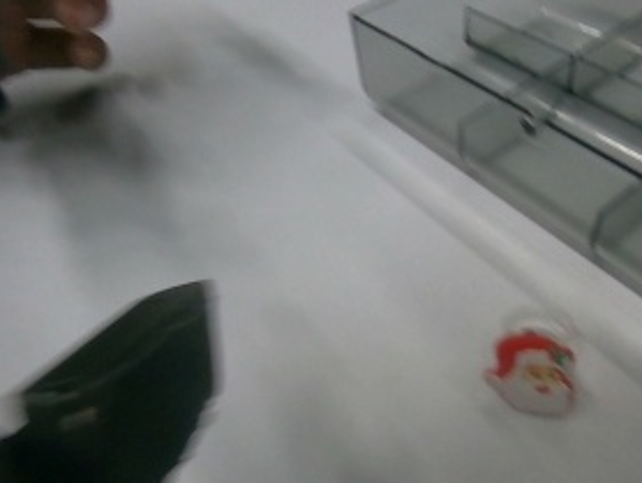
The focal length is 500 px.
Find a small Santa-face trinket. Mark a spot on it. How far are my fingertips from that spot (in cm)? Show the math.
Where the fingertips would meet: at (433, 306), depth ≈ 11.2 cm
Small Santa-face trinket: at (532, 382), depth ≈ 12.8 cm
Ahead = object depth - fingertip depth = 12.8 - 11.2 = 1.6 cm
Right of the fingertips ≈ 2.6 cm
Down from the fingertips ≈ 2.0 cm
Distance = sqrt(ahead^2 + right^2 + down^2) = sqrt(1.6^2 + 2.6^2 + 2.0^2) = 3.6 cm
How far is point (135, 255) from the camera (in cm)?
18.7
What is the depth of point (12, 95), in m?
0.26
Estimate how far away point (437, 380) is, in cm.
14.6
